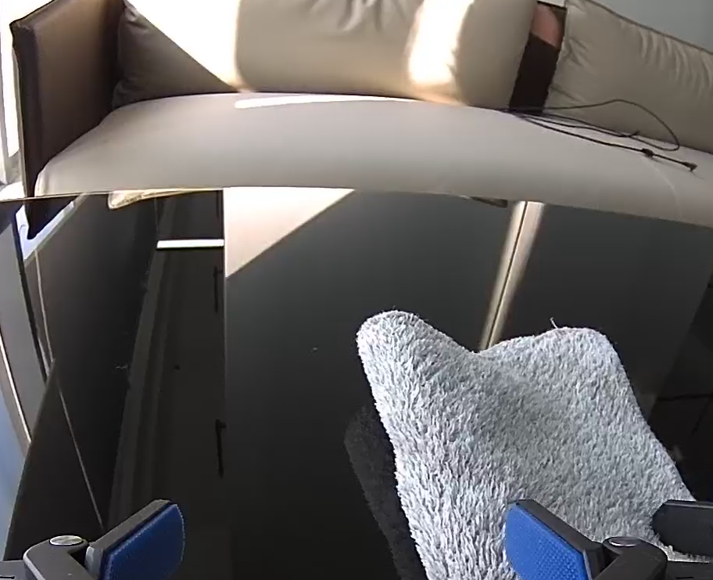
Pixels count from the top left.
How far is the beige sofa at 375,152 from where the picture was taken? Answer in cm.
85.0 centimetres
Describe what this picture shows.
A fluffy grey towel lies on a glossy black table in front of a beige sofa, with blue-padded gripper fingers at the bottom edge.
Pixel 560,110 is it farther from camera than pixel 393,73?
Yes
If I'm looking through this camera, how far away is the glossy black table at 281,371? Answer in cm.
27.4 centimetres
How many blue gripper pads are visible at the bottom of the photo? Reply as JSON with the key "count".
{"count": 2}
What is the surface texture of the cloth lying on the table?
It has a fluffy, looped texture like terry cloth.
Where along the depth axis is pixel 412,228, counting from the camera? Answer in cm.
44.4 centimetres
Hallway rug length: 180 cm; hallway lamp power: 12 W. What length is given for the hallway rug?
180 cm
